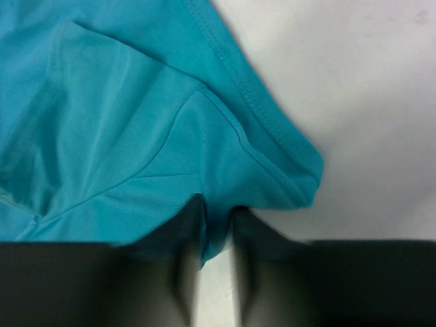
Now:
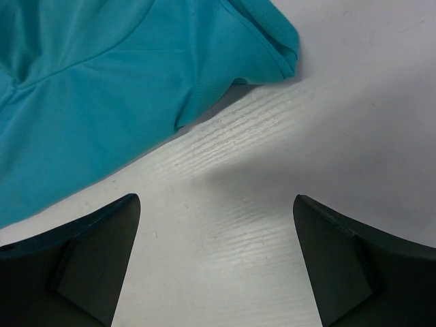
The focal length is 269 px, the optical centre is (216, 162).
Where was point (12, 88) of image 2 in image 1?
[34, 223]
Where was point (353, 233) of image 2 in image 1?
on the gripper
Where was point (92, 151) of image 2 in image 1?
hidden
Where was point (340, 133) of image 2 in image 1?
hidden
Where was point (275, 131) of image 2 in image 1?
hidden
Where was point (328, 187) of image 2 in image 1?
hidden
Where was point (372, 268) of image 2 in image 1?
on the gripper
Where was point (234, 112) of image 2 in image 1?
hidden
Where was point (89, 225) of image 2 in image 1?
on the gripper
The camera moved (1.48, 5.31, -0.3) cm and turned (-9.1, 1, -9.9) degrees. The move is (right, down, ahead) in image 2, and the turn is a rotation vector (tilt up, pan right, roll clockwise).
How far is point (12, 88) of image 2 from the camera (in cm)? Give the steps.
Same point in image 1: (34, 223)
Lens distortion: small
Without the rotation = (34, 223) rotated by (9.1, -1, 9.9) degrees = (26, 148)
Shift in y = 148 - 88 = 60 px
Pixels from centre = 148 - 162 = -14 px
Depth = (focal length × move down - pixels from centre × move ahead) / shift = (269 × 5.31 - (-14) × (-0.3)) / 60 = (1428.39 - 4.2) / 60 = 1424.19 / 60 = 23.7 cm
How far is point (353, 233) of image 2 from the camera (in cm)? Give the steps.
Same point in image 1: it moves with the camera, so can't triangulate
Depth ≈ 8.6 cm
